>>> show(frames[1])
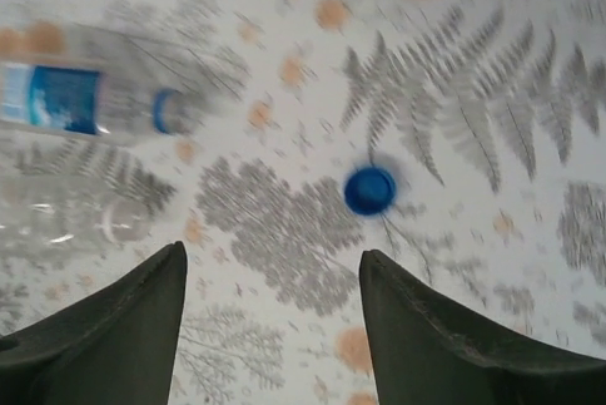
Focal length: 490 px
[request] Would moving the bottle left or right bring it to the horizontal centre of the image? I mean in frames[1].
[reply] Right.
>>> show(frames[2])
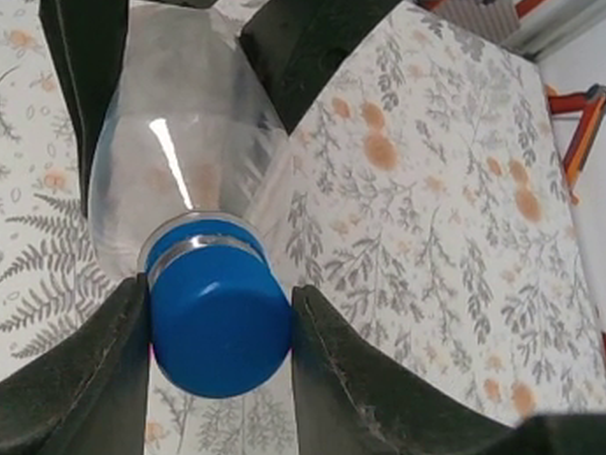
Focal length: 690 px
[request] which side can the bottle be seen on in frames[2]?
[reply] Left.
